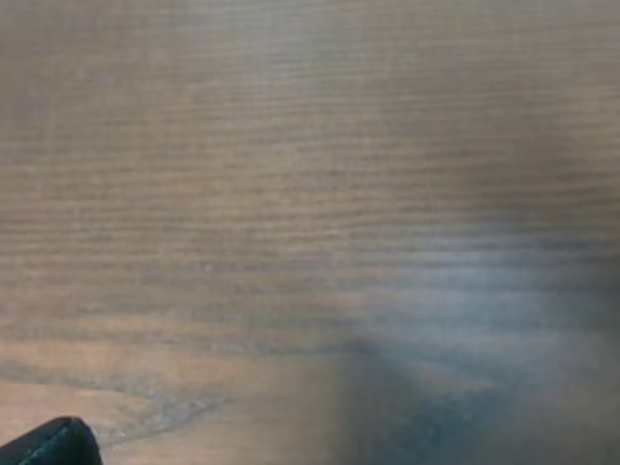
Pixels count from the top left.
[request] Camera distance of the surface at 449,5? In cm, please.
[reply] 26.5 cm.
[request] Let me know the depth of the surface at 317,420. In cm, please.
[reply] Roughly 19.1 cm.
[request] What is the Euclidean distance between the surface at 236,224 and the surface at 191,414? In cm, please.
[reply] That's roughly 6.3 cm.
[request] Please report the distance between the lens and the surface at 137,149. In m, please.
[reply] The camera is 0.251 m from the surface at 137,149.
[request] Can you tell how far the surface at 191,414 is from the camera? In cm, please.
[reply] About 19.9 cm from the camera.
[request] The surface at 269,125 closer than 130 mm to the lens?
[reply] No.
